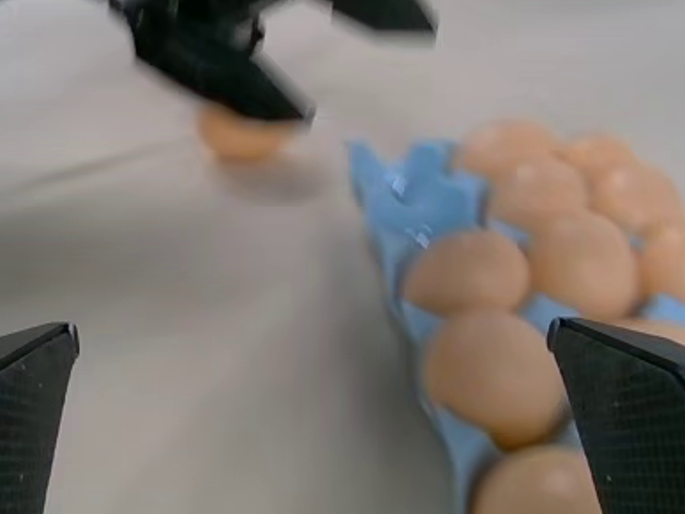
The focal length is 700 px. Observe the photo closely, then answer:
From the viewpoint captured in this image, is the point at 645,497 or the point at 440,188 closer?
the point at 645,497

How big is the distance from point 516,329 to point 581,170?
0.139m

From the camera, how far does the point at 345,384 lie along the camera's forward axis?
0.827 feet

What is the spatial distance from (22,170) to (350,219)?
16.7 centimetres

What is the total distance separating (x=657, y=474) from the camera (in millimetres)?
79

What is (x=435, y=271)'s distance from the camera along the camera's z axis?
252mm

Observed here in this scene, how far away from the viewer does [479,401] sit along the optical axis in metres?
0.211

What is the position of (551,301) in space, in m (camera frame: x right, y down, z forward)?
(0.073, 0.016, 0.253)

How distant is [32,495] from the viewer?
0.080 meters

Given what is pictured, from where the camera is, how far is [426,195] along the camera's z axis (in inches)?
12.67

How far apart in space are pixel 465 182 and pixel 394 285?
80 mm

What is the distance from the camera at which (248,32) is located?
0.970 ft

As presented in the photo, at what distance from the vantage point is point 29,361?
0.080m

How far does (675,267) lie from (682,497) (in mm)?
216

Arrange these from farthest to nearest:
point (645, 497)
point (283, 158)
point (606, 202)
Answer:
1. point (283, 158)
2. point (606, 202)
3. point (645, 497)

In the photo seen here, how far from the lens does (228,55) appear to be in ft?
0.823

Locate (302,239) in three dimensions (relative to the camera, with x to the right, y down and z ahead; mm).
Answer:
(-19, -8, 324)

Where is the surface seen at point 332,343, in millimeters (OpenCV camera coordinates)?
(-4, 33, 269)

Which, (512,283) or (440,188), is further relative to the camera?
(440,188)

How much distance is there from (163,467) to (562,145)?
242 millimetres

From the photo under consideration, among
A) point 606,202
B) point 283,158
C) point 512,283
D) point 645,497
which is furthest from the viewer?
point 283,158
